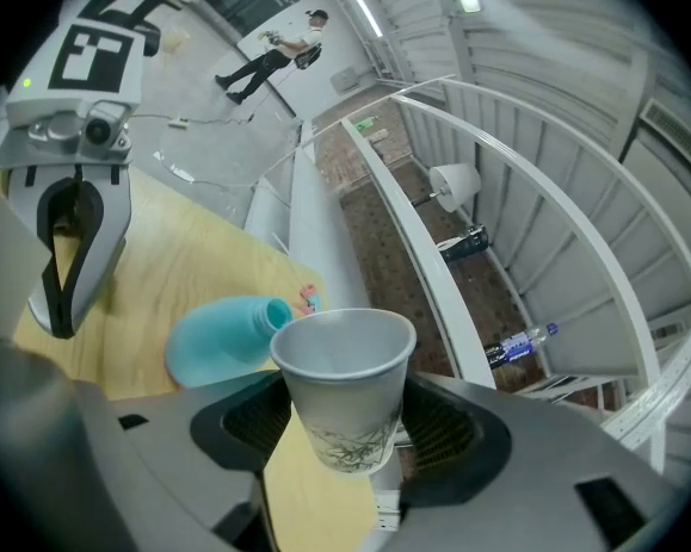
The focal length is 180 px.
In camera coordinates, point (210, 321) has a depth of 11 centimeters.
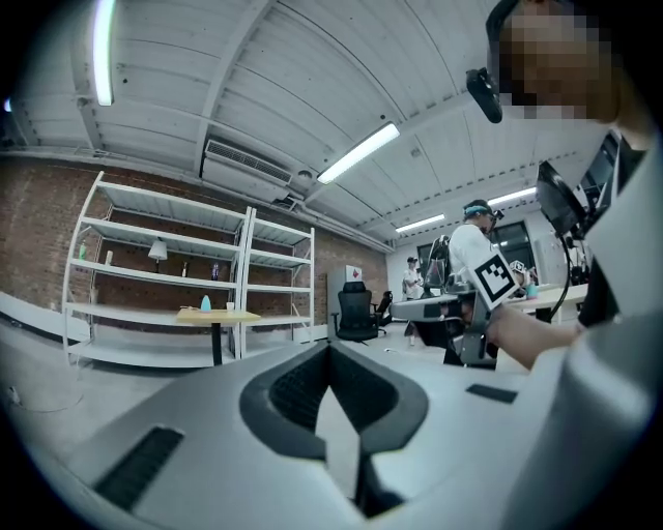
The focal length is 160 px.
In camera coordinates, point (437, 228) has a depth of 438 centimeters.
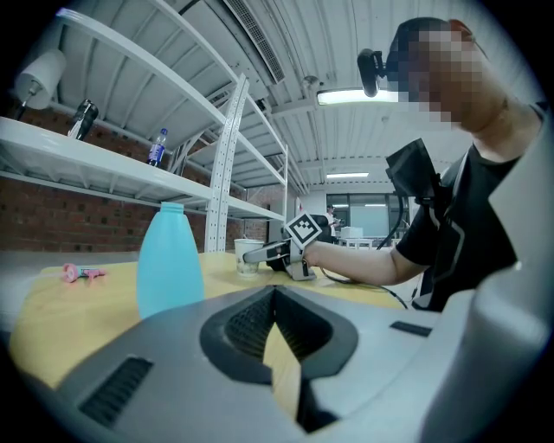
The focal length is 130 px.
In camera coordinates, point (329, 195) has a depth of 492 centimeters.
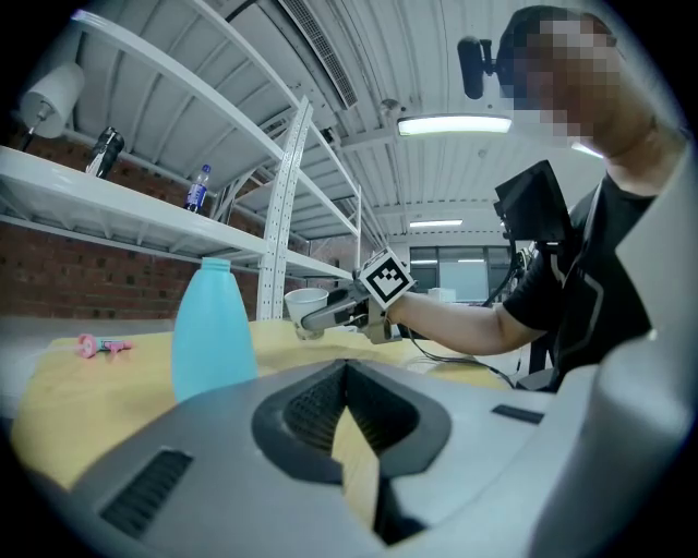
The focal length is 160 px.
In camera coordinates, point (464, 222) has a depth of 385 centimeters.
